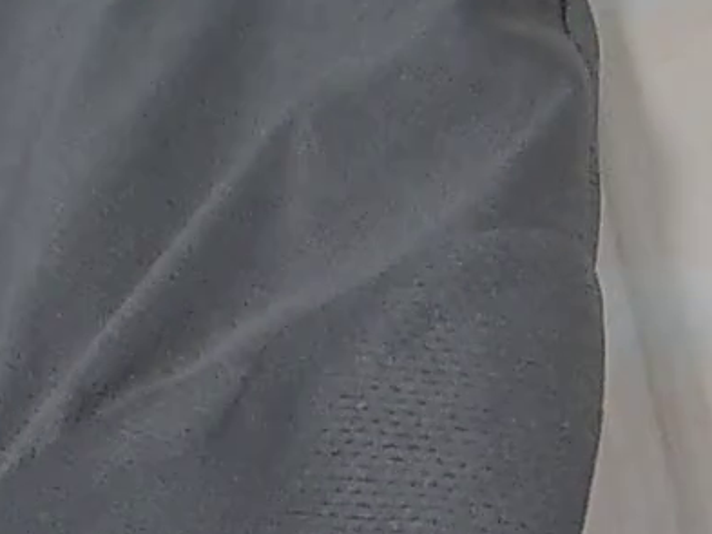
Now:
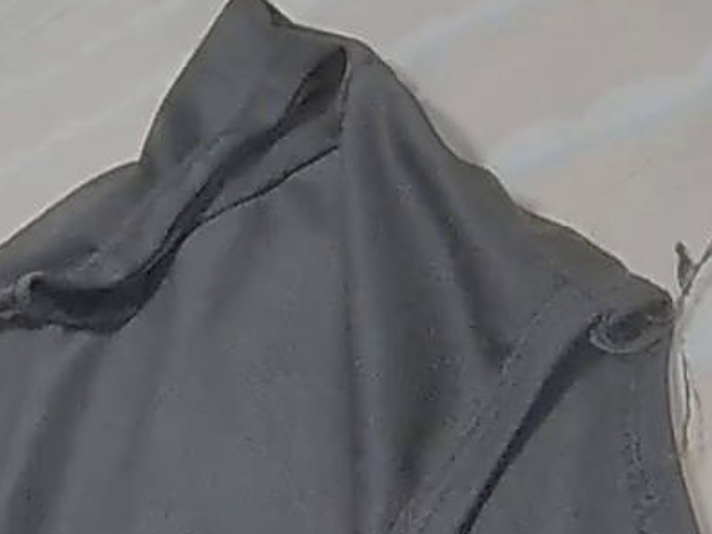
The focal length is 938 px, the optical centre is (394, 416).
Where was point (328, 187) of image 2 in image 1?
out of view
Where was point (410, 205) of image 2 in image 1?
out of view
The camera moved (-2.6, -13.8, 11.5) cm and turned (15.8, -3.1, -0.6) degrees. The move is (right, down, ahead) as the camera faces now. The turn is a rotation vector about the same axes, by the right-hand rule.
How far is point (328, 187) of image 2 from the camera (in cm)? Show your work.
In image 1: out of view, so can't triangulate
Estimated depth ≈ 26.5 cm
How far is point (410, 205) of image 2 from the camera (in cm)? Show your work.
In image 1: out of view, so can't triangulate
Estimated depth ≈ 23.4 cm
